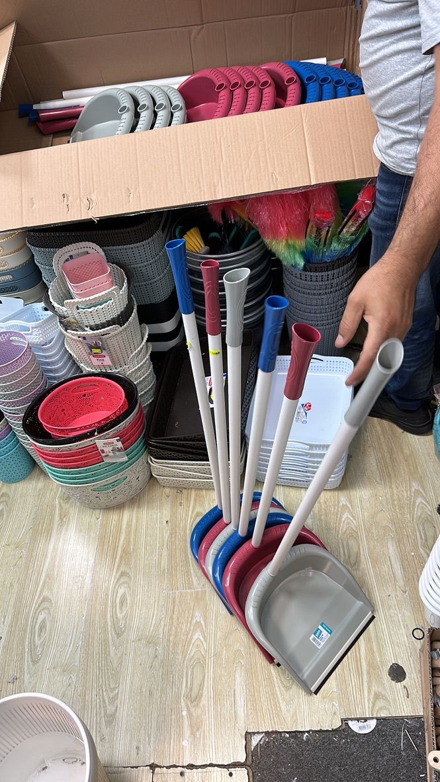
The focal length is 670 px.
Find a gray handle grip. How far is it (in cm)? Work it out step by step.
Location: (375, 381)
Endpoints: (350, 425), (399, 339)
Size in the image = √((399 − 350)² + (425 − 339)²) = 99 px
True size ≈ 14.0 cm
Distance from the camera = focal length × true size / size in the image = 670 × 14.0 / 99 = 94.7 cm
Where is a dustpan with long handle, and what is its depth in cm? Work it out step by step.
Location: (311, 576)
Endpoints: (292, 673), (386, 342)
Size in the image = √((386 − 292)² + (673 − 342)²) = 344 px
True size ≈ 78.6 cm
Distance from the camera = focal length × true size / size in the image = 670 × 78.6 / 344 = 153.1 cm
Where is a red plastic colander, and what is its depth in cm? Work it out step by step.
Location: (81, 406)
Endpoints: (39, 420), (124, 392)
Size in the image = √((124 − 39)² + (420 − 392)²) = 89 px
True size ≈ 23.5 cm
Distance from the camera = focal length × true size / size in the image = 670 × 23.5 / 89 = 176.9 cm
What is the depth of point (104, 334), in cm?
172.2
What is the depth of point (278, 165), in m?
1.570
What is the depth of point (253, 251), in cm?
186.8
